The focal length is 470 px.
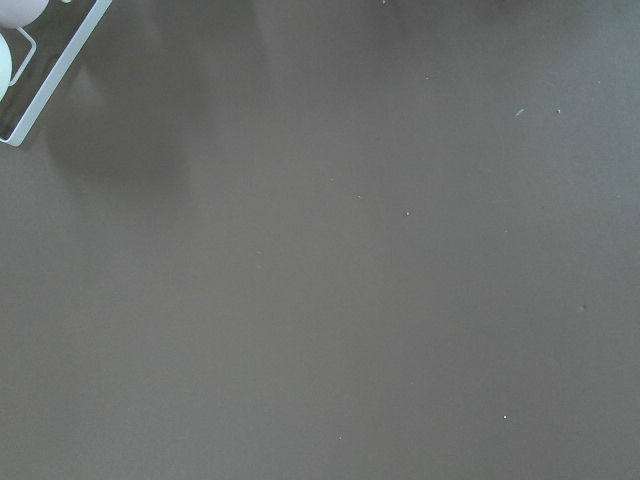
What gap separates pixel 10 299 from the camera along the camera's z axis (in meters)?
0.388

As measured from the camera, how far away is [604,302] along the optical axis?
376 mm

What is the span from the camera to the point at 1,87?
314mm

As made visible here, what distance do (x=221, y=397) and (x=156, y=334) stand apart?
74mm

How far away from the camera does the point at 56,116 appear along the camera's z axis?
0.397 m

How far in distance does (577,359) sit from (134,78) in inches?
17.13

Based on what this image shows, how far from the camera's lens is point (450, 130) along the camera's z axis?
38.8 centimetres

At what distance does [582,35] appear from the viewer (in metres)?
0.390

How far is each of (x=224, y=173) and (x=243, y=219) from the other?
0.138ft

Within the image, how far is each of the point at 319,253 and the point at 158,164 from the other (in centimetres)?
15.5

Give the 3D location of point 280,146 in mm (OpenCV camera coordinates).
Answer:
(-34, -81, 390)

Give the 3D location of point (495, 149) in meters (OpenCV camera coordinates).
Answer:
(0.145, -0.077, 0.386)

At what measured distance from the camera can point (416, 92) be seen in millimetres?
390

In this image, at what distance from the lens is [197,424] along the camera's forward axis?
1.240 feet

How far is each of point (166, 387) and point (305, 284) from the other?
141 mm

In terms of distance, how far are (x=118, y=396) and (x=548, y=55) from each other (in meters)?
0.456

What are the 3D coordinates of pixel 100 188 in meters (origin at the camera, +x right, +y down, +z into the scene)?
(-0.185, -0.046, 0.392)

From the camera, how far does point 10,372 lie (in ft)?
1.261
